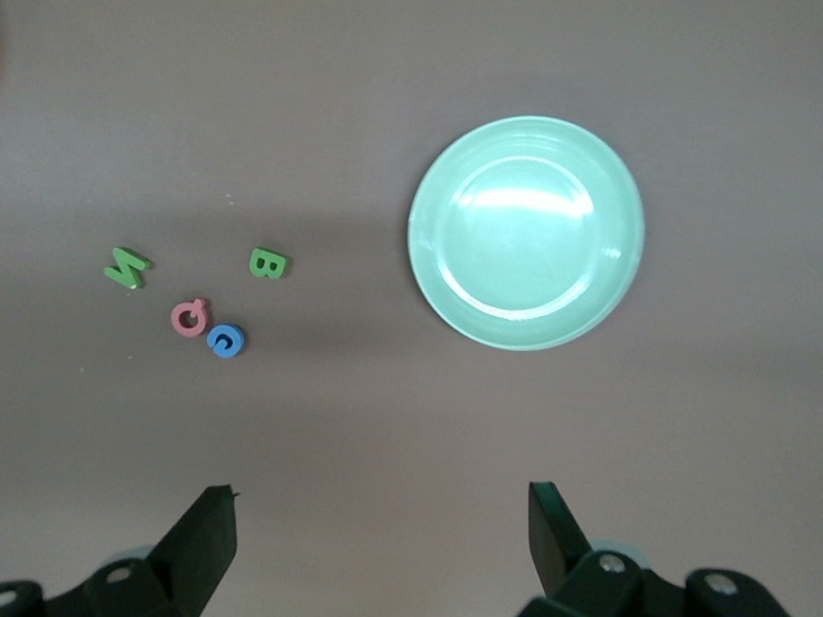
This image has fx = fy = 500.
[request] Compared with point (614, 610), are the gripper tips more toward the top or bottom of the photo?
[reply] top
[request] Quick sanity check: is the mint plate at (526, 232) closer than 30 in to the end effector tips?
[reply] yep
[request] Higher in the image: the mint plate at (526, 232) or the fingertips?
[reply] the mint plate at (526, 232)
